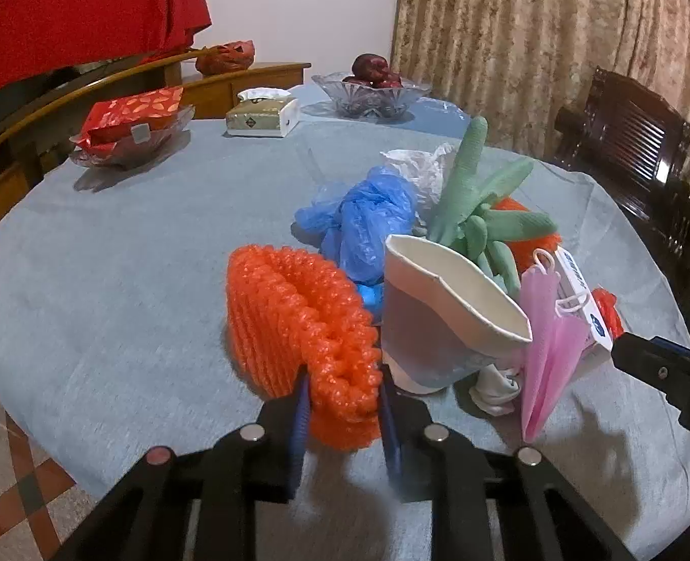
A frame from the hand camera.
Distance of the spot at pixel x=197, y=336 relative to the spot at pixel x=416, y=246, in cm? 15.8 centimetres
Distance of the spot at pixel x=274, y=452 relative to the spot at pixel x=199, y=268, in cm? 21.8 centimetres
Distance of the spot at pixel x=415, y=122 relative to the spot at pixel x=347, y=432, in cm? 70.1 centimetres
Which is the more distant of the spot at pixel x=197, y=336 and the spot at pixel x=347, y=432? The spot at pixel x=197, y=336
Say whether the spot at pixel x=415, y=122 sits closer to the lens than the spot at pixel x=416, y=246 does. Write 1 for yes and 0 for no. 0
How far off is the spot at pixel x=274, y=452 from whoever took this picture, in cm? 7.0 centimetres
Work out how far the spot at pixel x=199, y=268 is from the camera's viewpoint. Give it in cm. 25.1 centimetres
